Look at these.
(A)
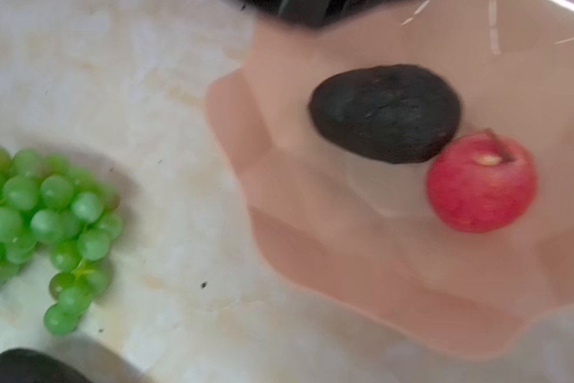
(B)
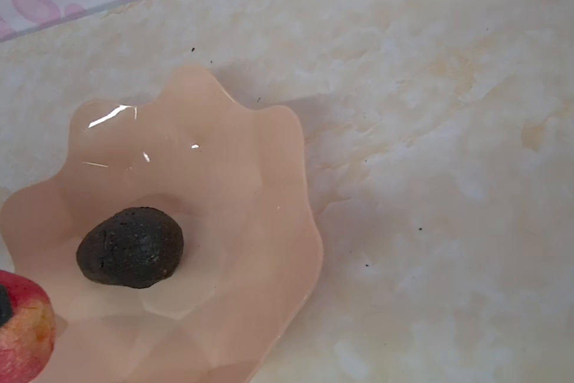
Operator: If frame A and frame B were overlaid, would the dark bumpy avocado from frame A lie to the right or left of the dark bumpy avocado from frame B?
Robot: right
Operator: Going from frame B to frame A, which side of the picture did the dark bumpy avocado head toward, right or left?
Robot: right
